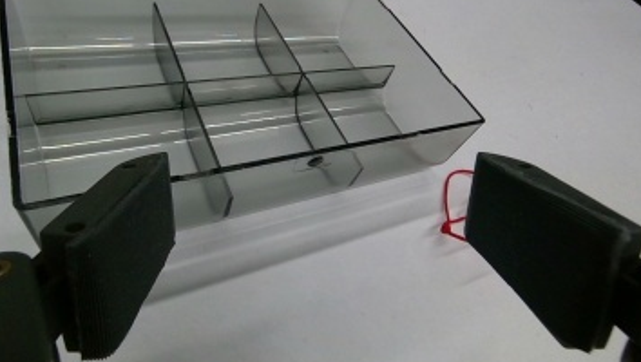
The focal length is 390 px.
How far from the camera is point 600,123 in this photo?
1.019ft

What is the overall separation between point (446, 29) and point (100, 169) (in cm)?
27.9

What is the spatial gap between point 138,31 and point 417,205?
0.17 metres

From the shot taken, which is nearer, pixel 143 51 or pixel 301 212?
pixel 301 212

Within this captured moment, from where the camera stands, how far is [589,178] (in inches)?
10.34

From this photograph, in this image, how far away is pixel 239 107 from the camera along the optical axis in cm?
19.7

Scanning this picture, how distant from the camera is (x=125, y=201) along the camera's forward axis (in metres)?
0.07

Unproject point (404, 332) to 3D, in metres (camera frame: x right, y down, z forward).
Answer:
(0.033, 0.060, 0.160)

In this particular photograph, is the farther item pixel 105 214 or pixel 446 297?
pixel 446 297

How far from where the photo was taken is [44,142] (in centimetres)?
15.1

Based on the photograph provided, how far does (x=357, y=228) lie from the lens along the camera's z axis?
0.18 metres

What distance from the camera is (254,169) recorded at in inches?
5.07

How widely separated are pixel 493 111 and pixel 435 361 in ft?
0.59

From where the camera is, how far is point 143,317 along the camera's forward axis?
13.1 centimetres

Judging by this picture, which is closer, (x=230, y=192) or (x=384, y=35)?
(x=230, y=192)

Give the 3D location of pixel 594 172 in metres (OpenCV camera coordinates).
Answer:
(0.180, -0.006, 0.268)

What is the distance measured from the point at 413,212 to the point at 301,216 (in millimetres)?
59

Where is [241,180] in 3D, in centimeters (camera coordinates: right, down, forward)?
(-2.7, 0.0, 13.2)

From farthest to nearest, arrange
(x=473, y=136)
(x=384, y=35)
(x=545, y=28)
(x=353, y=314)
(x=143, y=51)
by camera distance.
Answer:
(x=545, y=28) > (x=473, y=136) > (x=384, y=35) > (x=143, y=51) > (x=353, y=314)

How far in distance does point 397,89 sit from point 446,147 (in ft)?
0.17

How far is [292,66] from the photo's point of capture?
200 mm

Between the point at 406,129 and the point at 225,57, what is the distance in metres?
0.11

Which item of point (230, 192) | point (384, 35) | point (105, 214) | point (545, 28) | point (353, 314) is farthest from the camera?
point (545, 28)
